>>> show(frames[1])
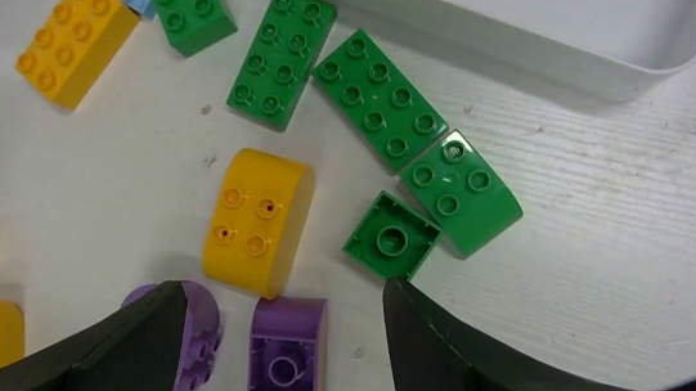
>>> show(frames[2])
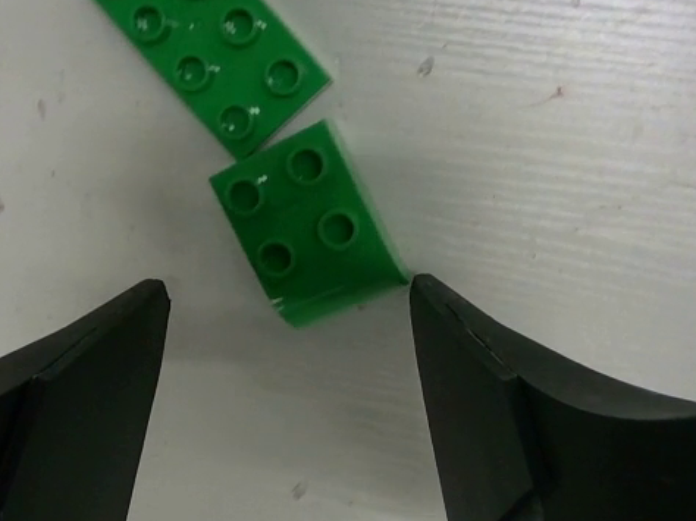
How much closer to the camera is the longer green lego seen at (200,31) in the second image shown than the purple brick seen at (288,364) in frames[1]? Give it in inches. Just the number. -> 3.3
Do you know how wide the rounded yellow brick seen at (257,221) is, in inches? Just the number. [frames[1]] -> 1.6
